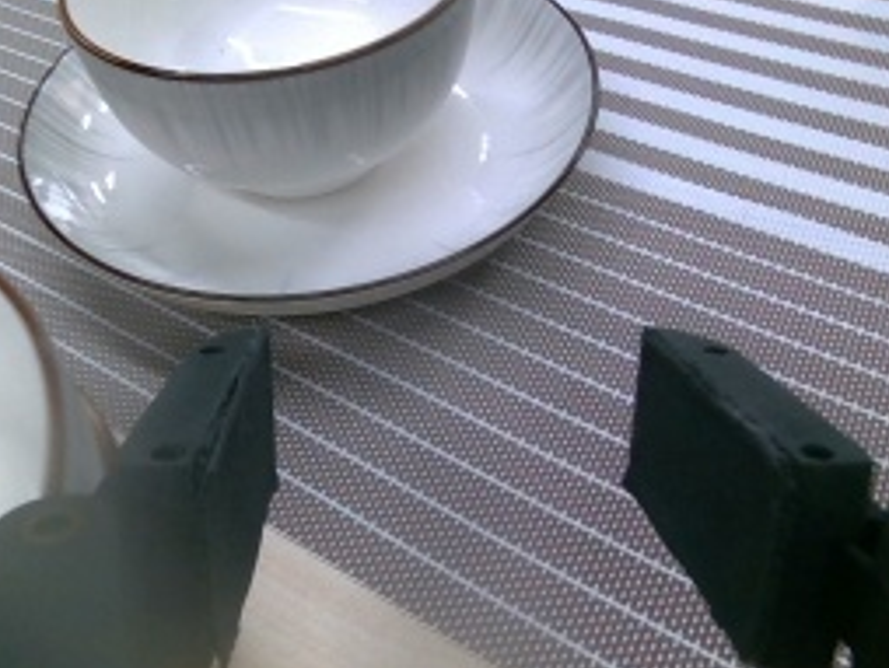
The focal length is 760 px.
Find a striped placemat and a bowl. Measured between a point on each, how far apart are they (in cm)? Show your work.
Striped placemat: at (838, 204), depth ≈ 23.4 cm
Bowl: at (267, 29), depth ≈ 24.6 cm
Gap across the image ≈ 18.8 cm
Depth gap = 24.6 - 23.4 = 1.2 cm
Straight-line distance = sqrt(gap across the image^2 + depth gap^2) = sqrt(18.8^2 + 1.2^2) = 18.8 cm
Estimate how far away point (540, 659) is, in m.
0.16
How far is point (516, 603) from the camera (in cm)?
16.9
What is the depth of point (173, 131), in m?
0.19
